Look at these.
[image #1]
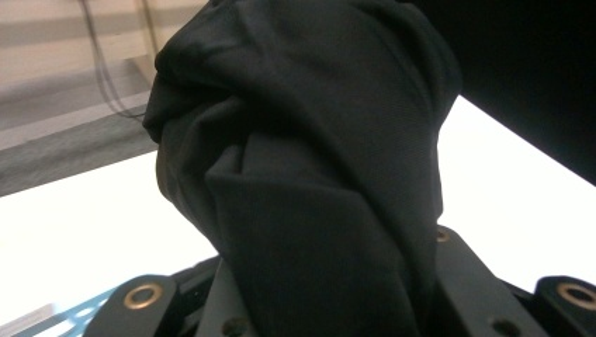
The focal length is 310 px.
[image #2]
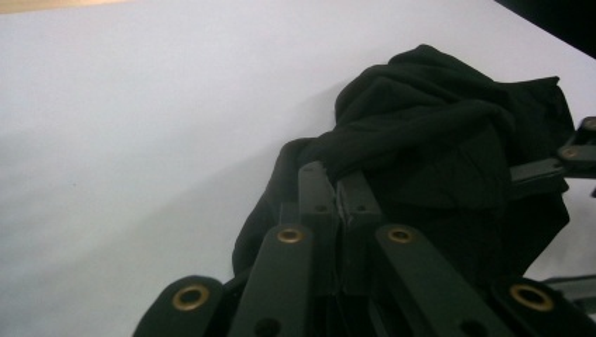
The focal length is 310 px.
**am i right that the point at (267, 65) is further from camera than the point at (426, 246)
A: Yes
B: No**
A

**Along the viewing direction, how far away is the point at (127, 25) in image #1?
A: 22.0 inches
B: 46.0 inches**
B

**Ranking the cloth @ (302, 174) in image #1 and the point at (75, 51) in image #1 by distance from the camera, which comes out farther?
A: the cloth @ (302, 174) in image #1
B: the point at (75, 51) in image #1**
B

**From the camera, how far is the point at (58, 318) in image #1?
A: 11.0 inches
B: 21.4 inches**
A

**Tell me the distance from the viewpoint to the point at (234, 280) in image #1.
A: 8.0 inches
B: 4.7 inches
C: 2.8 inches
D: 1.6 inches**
C

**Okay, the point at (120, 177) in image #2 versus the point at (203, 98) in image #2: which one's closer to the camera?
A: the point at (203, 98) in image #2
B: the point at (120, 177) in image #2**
B

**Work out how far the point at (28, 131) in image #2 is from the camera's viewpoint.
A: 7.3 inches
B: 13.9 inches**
A

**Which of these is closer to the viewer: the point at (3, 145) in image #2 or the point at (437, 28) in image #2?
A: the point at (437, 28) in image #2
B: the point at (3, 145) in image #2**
B

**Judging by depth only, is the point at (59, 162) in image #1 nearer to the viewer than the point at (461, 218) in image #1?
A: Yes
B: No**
B

